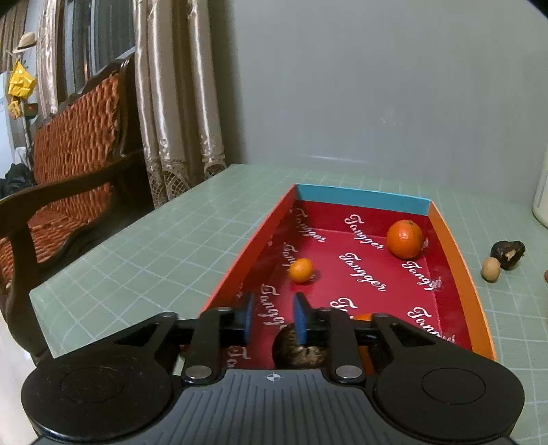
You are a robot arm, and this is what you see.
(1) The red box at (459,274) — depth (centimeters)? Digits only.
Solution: 15.8
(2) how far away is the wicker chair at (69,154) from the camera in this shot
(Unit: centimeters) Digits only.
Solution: 82.3
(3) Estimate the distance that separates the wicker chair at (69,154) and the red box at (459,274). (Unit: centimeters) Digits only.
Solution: 130.3
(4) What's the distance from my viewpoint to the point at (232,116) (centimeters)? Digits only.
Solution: 62.3
